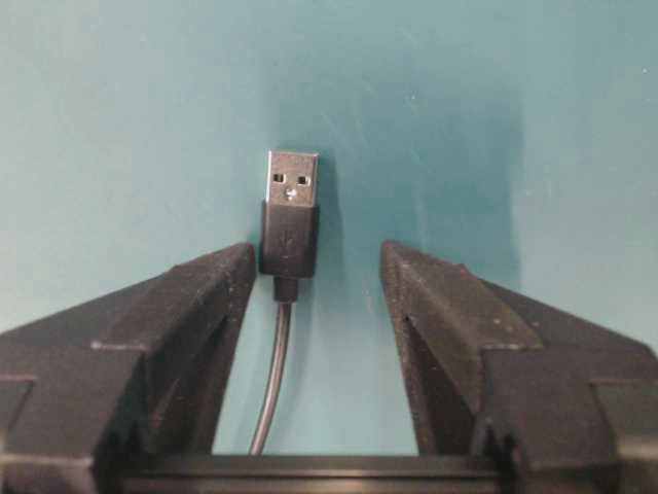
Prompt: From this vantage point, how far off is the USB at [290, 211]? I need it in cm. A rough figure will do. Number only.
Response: 16

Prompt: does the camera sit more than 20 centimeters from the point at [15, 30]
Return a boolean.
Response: False

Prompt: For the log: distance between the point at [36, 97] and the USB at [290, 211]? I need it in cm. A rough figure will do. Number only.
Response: 7

